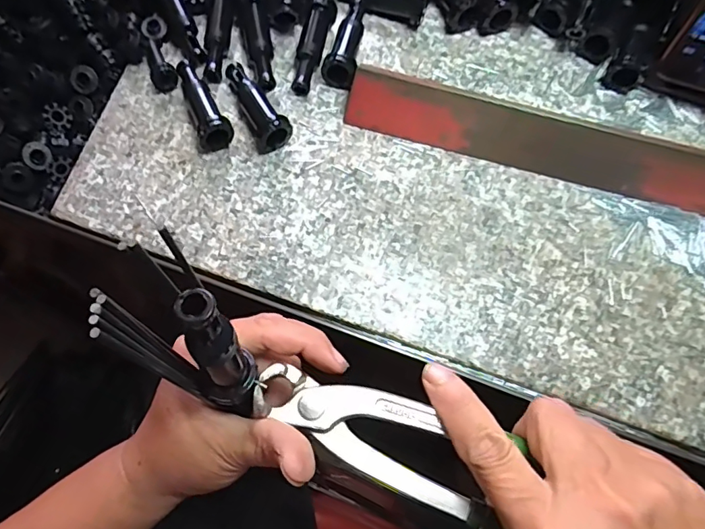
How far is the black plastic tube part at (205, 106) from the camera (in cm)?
34.6
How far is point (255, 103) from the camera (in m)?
0.34
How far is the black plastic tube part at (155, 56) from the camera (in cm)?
35.6
